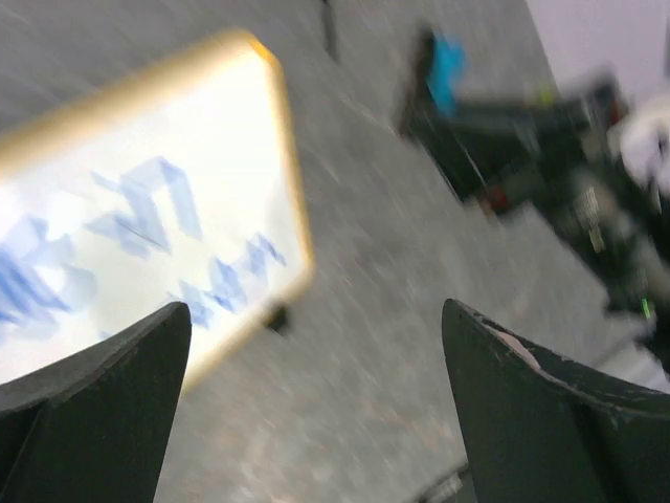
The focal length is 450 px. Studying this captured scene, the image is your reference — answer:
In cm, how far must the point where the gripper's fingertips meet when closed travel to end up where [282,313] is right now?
26.4

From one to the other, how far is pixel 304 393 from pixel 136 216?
230mm

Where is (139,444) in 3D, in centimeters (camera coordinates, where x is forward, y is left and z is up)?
(10.4, 4.6, -4.5)

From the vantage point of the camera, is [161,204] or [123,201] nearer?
[123,201]

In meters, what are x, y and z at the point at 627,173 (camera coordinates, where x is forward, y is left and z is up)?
(0.272, -0.173, 0.046)

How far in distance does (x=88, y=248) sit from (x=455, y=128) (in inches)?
9.30

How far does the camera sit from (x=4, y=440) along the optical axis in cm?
5.9

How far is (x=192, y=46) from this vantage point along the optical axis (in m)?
0.412

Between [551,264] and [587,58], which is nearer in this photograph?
[551,264]

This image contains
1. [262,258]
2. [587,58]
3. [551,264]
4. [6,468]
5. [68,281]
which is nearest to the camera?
[6,468]

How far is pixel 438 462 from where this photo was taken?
0.461 m

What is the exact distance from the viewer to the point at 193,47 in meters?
0.413

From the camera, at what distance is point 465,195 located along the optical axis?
0.317 meters

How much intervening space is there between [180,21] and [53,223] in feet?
0.926

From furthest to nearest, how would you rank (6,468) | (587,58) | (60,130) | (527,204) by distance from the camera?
(587,58) > (527,204) > (60,130) > (6,468)

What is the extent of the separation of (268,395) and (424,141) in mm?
245

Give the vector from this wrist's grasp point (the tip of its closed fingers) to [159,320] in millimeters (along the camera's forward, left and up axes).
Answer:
(-29, 40, 1)

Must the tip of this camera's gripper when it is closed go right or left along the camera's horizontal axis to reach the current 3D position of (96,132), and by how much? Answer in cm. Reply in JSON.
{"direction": "left", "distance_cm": 10.9}

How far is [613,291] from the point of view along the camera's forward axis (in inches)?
11.76

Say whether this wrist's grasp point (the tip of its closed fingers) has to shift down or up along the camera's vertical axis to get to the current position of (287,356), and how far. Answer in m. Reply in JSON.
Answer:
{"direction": "down", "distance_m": 0.075}

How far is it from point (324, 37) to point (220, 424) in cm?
40.2

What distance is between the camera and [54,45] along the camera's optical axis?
0.355 m

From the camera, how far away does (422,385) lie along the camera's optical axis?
0.469 metres

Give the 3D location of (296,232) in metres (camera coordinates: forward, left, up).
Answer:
(0.365, 0.031, 0.015)

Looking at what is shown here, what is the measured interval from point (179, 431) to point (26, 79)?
0.983 ft

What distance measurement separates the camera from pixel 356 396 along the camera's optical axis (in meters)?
0.430

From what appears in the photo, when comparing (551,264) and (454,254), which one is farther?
(551,264)
